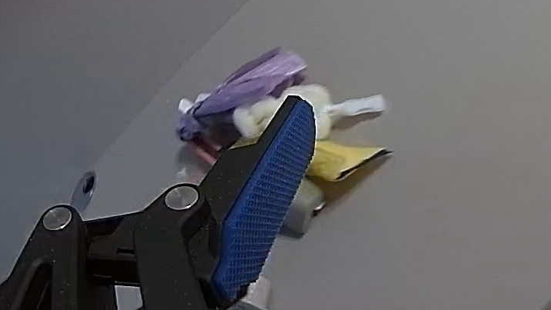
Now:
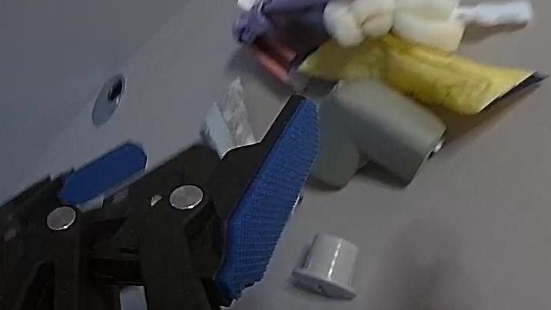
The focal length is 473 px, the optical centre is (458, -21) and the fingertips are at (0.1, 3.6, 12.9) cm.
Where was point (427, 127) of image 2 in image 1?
[307, 192]
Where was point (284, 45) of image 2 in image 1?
[213, 141]
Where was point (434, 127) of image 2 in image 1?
[313, 192]
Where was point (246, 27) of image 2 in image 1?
[184, 128]
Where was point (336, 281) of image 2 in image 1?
[255, 303]
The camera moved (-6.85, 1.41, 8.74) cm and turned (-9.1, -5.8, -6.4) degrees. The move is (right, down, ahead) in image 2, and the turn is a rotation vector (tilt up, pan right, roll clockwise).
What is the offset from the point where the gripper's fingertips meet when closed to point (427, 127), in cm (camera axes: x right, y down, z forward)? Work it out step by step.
In image 1: (307, 192)
Lens distortion: too large to triangulate
Estimated depth ~ 21.8 cm
Right of the camera ~ -1.5 cm
Down from the camera ~ 7.1 cm
Offset = (right, down, depth) - fingertips = (-1.5, 7.1, 21.8) - (0.1, 3.6, 12.9) = (-1.6, 3.5, 8.9) cm
Would the fingertips close on that exact spot? no
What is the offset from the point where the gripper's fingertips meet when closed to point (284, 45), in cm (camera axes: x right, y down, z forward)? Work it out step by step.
In image 1: (213, 141)
Lens distortion: too large to triangulate
Estimated depth ~ 30.6 cm
Right of the camera ~ -11.9 cm
Down from the camera ~ 4.5 cm
Offset = (right, down, depth) - fingertips = (-11.9, 4.5, 30.6) - (0.1, 3.6, 12.9) = (-12.0, 0.9, 17.7) cm
Would the fingertips close on that exact spot? no
